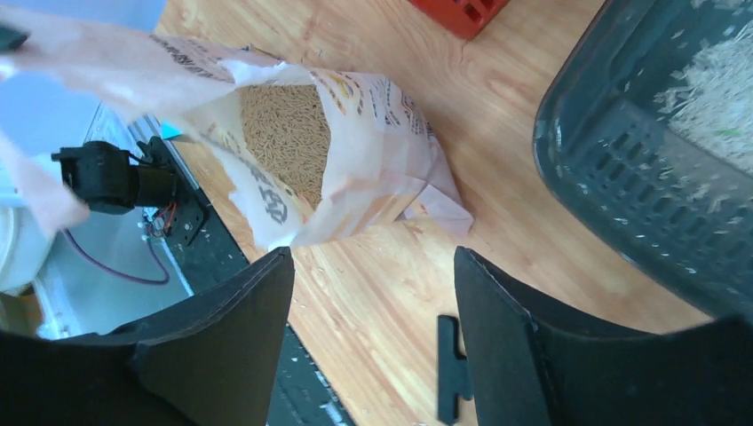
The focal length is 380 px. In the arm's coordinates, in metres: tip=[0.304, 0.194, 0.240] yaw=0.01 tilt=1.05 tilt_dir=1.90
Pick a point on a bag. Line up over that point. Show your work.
Bag: pixel (344, 166)
Spot straight below the gripper: (489, 248)
Gap right in the image ≈ -0.033 m
Gap up in the image ≈ 0.046 m
Image right, in the arm's axes = (cos(yaw), sin(yaw)) = (cos(0.01), sin(0.01)) = (1.000, 0.010)
Image up, in the arm's axes = (-sin(yaw), cos(yaw)) = (-0.010, 1.000)
Move = gap right × image right + gap up × image up = -0.033 × (1.000, 0.010) + 0.046 × (-0.010, 1.000) = (-0.033, 0.046) m
New position = tip + move = (0.304, 0.194) + (-0.033, 0.046) = (0.271, 0.240) m
Distance to move = √((-0.033)² + 0.046²) = 0.057 m
Lined up before the move (within 0.02 m)? 0.057 ≥ 0.02, so no
